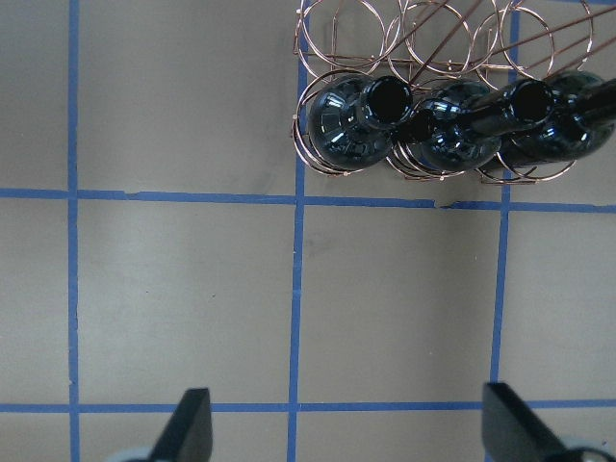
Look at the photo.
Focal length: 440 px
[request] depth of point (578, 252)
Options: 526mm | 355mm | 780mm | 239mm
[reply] 526mm
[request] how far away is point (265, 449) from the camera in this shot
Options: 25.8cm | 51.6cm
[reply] 51.6cm
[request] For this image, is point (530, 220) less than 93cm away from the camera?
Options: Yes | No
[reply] Yes
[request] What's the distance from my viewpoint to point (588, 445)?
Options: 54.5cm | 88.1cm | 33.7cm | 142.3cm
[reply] 54.5cm
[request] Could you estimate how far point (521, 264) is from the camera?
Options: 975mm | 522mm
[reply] 522mm
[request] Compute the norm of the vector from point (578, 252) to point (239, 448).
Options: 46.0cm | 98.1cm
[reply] 46.0cm
